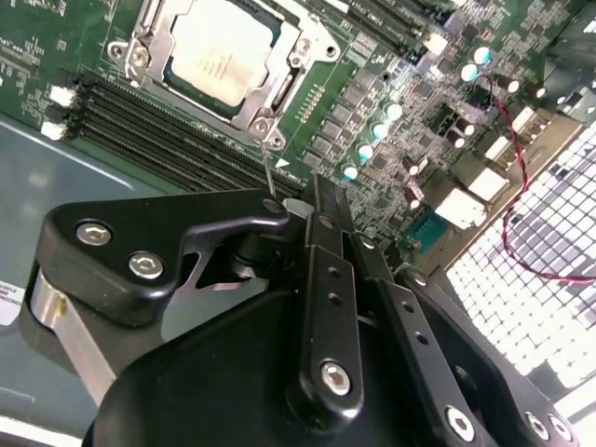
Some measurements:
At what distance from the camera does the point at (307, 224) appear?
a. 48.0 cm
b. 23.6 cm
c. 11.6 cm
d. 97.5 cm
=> c.
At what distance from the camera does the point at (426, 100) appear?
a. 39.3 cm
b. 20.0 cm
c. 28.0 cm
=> b.
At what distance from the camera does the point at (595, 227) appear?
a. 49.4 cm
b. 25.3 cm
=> b.
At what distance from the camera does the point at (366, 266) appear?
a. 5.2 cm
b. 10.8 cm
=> b.
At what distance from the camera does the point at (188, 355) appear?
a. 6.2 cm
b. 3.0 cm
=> a.
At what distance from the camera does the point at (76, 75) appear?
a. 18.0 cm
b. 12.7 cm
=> a.
